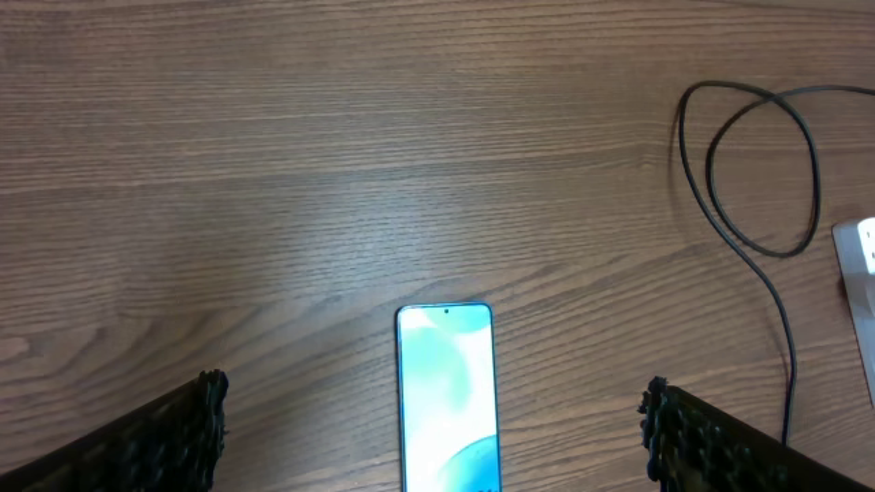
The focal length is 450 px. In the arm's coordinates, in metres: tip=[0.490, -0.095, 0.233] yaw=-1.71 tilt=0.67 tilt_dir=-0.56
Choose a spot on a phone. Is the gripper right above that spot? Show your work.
Phone: pixel (451, 450)
Going straight down, the gripper lands at: (334, 338)
Gap right in the image ≈ 0.087 m
Gap up in the image ≈ -0.082 m
Image right, in the arm's axes = (cos(yaw), sin(yaw)) = (cos(-1.71), sin(-1.71)) = (-0.139, -0.990)
Image up, in the arm's axes = (-sin(yaw), cos(yaw)) = (0.990, -0.139)
Move = gap right * image right + gap up * image up = 0.087 * (-0.139, -0.990) + (-0.082) * (0.990, -0.139) = (-0.093, -0.075) m
New position = tip + move = (0.490, -0.095) + (-0.093, -0.075) = (0.397, -0.170) m
Length of the move = sqrt((-0.093)^2 + (-0.075)^2) = 0.119 m
Lined up (within 0.02 m)? 0.119 >= 0.02, so no
